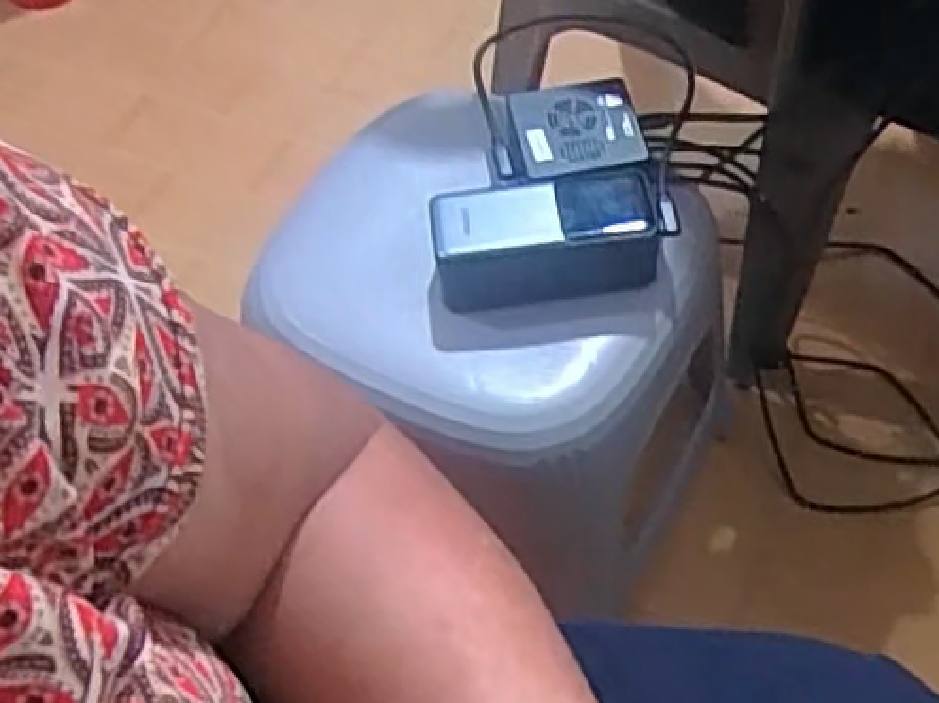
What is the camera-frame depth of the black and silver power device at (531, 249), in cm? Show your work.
Edges: (434, 259), (659, 227)
Physical span parallel to the image plane ≈ 13.4 cm
Span in the image = √((659 − 434)² + (259 − 227)²) = 227 px
Focal length ≈ 1120 px
Depth = focal length × physical span ÷ span in the image = 1120 × 13.4 ÷ 227 = 66.1 cm
